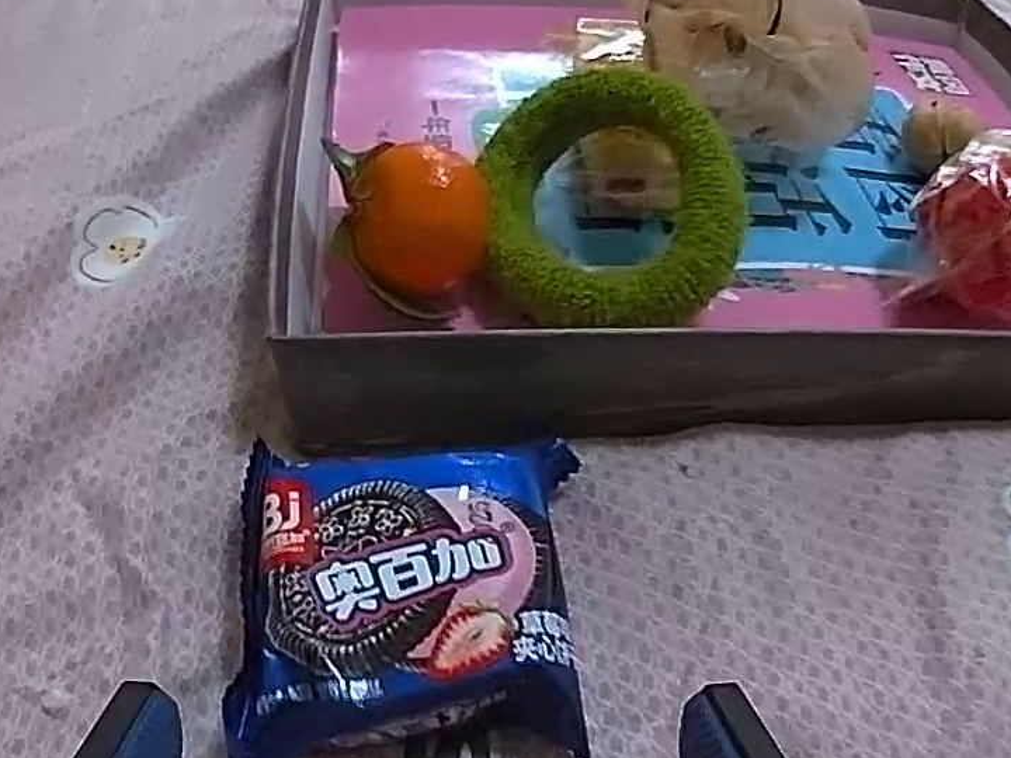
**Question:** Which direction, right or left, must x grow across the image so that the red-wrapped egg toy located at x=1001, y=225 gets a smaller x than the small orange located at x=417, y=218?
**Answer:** left

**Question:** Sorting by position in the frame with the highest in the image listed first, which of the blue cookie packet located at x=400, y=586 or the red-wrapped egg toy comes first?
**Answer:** the red-wrapped egg toy

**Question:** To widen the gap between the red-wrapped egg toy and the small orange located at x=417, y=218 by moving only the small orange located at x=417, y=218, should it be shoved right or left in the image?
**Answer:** left

